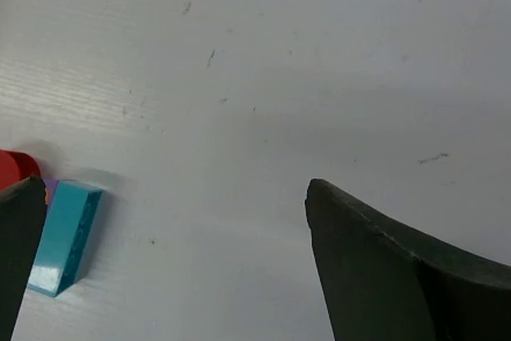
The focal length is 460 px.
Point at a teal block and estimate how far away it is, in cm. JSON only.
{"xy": [73, 204], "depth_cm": 26.1}
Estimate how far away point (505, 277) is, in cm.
7.1
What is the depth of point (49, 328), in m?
0.29
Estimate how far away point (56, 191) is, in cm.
26.3
